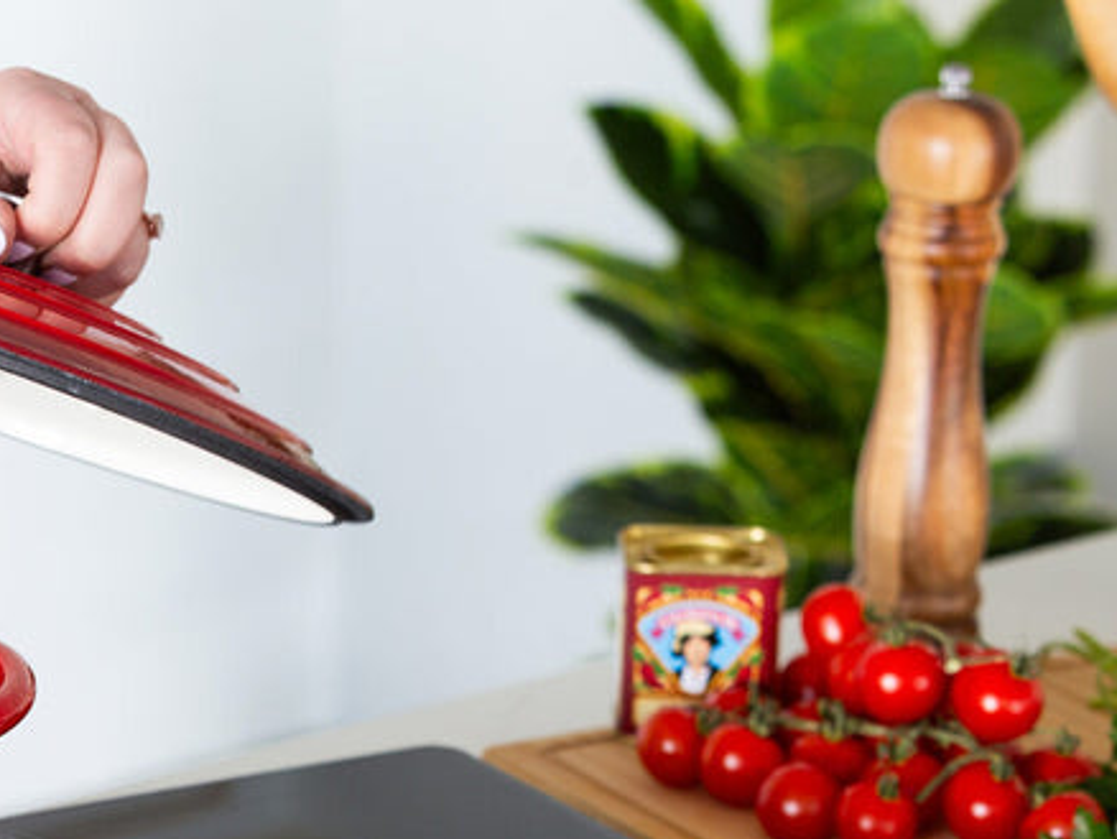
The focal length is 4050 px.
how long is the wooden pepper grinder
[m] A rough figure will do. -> Approx. 0.2 m
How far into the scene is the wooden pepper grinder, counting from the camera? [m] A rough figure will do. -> Approx. 1.7 m
